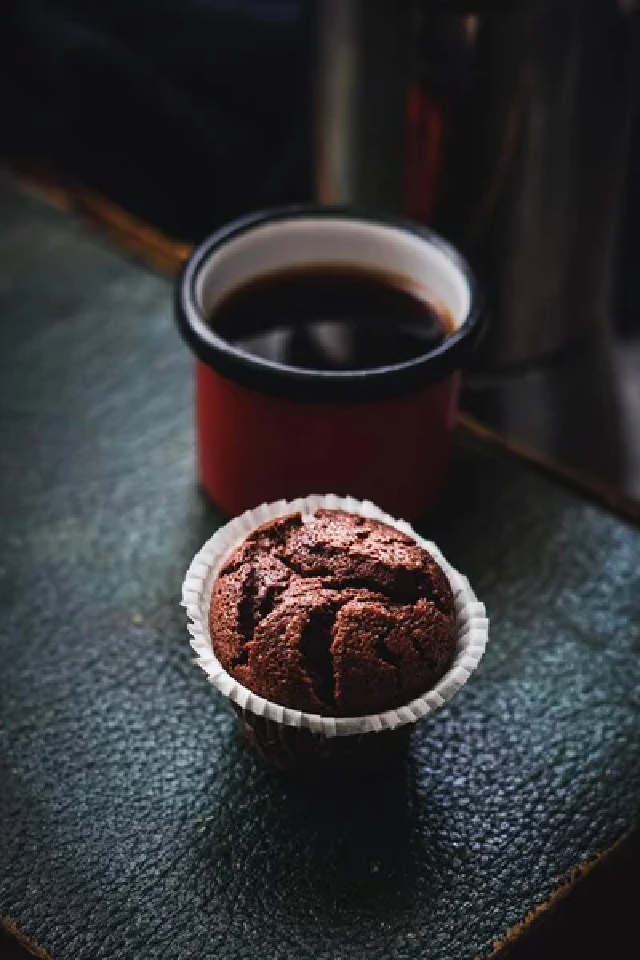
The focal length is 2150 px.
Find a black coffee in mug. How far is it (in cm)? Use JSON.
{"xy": [333, 317], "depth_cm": 63.0}
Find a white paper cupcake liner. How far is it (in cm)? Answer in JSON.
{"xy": [301, 719], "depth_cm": 51.7}
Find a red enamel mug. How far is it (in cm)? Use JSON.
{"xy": [325, 405], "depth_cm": 57.4}
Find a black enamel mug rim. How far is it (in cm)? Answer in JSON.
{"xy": [320, 378], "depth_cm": 56.8}
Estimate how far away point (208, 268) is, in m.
0.61
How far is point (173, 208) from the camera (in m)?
0.82
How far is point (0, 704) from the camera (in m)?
0.57
